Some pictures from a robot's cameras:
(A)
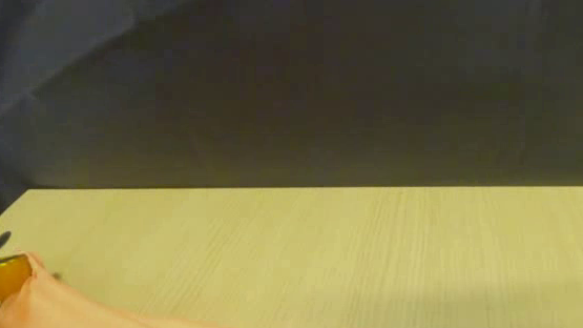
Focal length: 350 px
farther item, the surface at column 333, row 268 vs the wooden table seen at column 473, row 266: The surface at column 333, row 268.
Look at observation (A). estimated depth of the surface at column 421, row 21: 191 mm.
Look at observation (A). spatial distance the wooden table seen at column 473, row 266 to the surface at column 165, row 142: 300 mm.
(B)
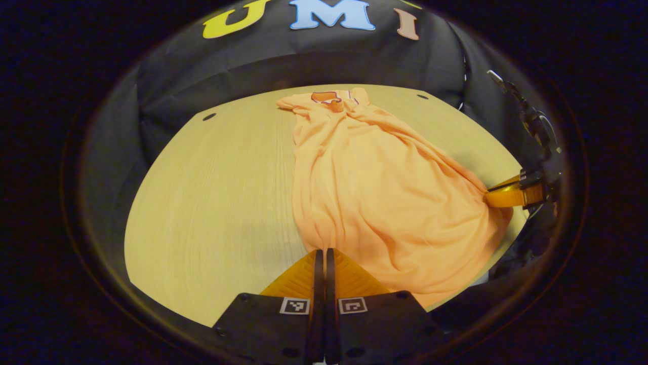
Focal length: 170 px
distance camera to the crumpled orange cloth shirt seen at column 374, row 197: 186 mm.
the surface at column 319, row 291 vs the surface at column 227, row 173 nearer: The surface at column 319, row 291.
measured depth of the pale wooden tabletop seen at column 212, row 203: 195 mm.
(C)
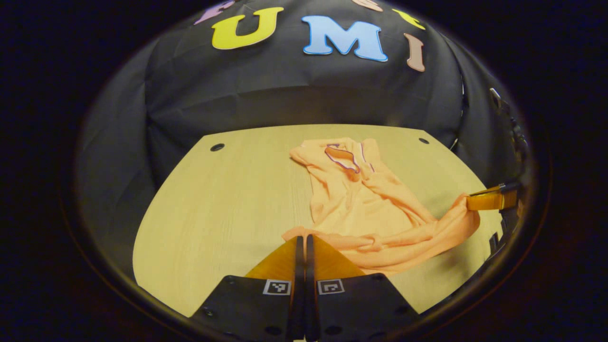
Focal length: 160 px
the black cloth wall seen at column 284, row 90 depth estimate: 521 mm.
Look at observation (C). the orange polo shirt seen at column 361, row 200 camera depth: 279 mm.
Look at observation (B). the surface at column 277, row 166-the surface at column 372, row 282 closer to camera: The surface at column 372, row 282.
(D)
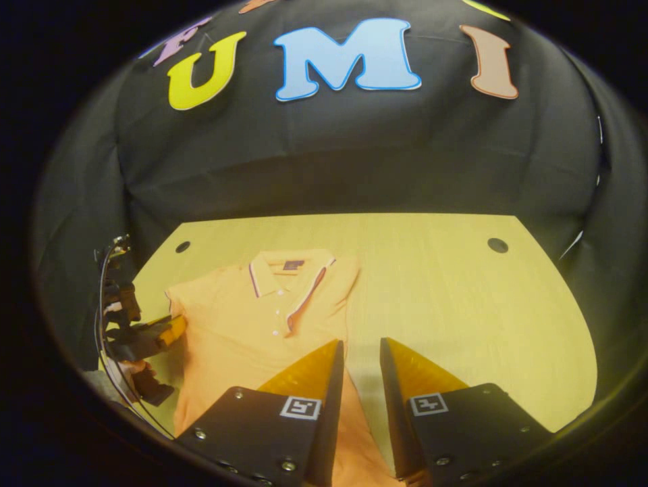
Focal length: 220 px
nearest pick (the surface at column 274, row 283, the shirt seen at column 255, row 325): The shirt seen at column 255, row 325.
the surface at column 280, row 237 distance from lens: 549 mm.
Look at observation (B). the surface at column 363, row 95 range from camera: 381 mm.
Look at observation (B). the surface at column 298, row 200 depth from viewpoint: 190 mm.
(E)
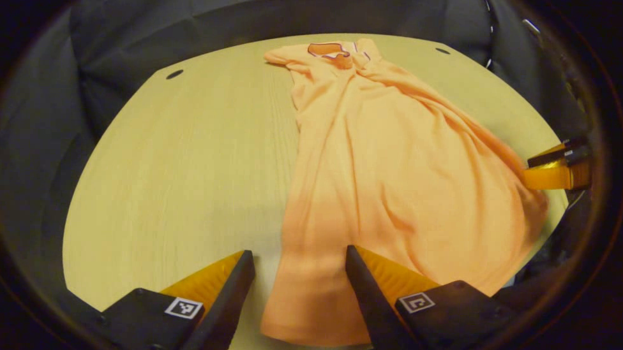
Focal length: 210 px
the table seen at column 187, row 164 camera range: 219 mm.
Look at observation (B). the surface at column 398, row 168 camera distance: 214 mm.
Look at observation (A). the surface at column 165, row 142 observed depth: 328 mm.
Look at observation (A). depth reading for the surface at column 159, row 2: 249 mm.
